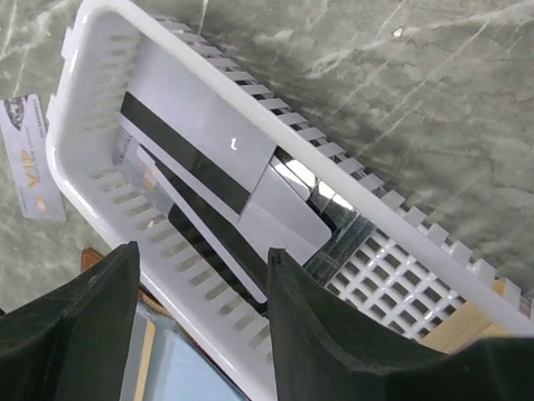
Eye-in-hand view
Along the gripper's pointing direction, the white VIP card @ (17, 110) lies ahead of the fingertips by 0.171 meters.
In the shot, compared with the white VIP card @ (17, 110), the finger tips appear lower.
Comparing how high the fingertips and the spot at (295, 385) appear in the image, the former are higher.
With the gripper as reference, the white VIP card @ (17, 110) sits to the left.
